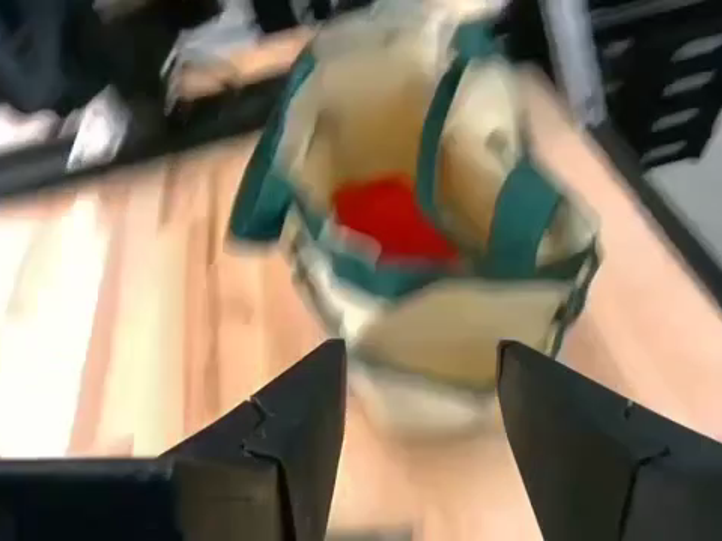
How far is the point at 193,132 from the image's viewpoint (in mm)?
452

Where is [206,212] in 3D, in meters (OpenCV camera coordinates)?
(-0.129, -0.049, 0.416)

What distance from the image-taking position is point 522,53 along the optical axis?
442mm

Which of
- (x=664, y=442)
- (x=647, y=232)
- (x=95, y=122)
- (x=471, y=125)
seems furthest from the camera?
(x=95, y=122)

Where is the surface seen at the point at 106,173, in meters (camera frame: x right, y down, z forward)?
(-0.239, -0.091, 0.465)

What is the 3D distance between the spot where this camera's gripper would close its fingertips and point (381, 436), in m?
0.178

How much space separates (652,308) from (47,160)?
1.707 feet

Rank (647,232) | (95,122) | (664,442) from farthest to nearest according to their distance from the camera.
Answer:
(95,122) > (647,232) > (664,442)

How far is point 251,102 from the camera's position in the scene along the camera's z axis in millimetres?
453

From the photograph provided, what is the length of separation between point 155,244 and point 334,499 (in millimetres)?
264

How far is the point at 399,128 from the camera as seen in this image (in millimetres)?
261

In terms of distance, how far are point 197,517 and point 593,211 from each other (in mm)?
345

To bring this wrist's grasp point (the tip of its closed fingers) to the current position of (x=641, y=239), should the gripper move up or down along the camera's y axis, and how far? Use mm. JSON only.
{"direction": "up", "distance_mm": 40}

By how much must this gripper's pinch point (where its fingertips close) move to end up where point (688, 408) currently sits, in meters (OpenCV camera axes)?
(0.154, 0.050, 0.132)

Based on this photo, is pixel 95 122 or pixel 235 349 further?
pixel 95 122

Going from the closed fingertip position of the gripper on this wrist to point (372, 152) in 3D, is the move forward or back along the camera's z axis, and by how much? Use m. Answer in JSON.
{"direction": "forward", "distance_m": 0.158}

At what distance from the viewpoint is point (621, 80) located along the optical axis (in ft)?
1.576

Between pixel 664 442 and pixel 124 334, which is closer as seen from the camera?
pixel 664 442

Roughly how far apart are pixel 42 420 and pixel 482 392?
303mm

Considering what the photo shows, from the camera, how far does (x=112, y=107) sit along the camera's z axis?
1.444 ft

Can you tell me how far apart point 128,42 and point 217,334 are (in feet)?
0.609

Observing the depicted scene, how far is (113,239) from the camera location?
425 mm

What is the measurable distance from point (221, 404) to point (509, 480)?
17.6 centimetres

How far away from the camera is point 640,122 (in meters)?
0.520

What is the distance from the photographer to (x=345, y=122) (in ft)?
0.849

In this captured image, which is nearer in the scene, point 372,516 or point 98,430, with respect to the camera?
point 372,516

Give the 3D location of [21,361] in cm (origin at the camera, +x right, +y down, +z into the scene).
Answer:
(-25.1, 6.7, 36.7)
